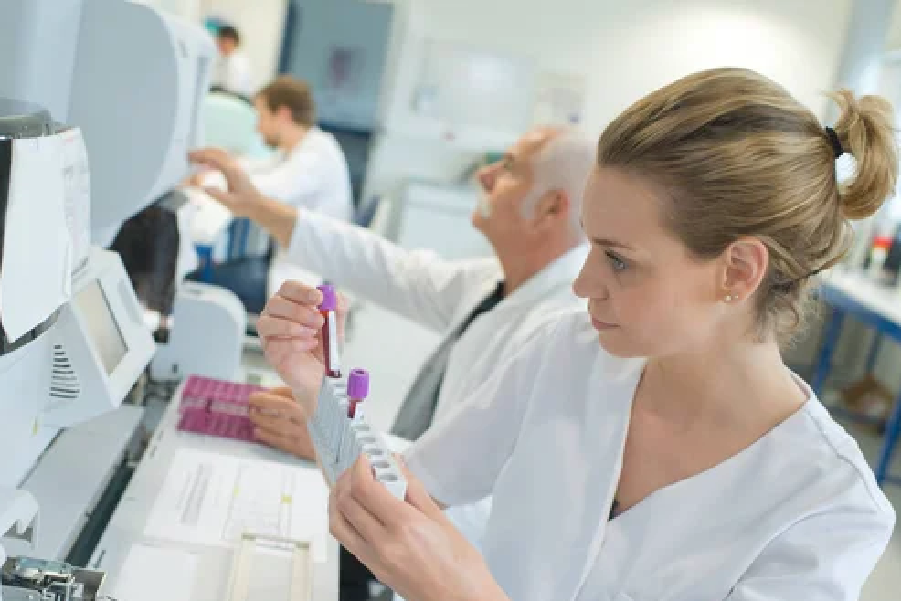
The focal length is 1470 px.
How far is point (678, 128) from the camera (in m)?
1.12
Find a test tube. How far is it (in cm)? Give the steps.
Location: (329, 331)
Edges: (328, 285), (333, 377)
Size in pixels = sqrt((333 - 328)^2 + (377 - 285)^2) = 92 px
Physical size: about 7.5 cm
Distance = focal length * physical size / size in pixels = 1470 * 7.5 / 92 = 119.8 cm
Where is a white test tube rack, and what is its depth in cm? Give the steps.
Location: (349, 441)
Edges: (317, 402), (401, 499)
Size in pixels = sqrt((401 - 317)^2 + (499 - 402)^2) = 128 px
Physical size: about 9.9 cm
Distance = focal length * physical size / size in pixels = 1470 * 9.9 / 128 = 113.7 cm
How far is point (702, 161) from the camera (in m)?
1.11
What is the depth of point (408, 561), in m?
1.04
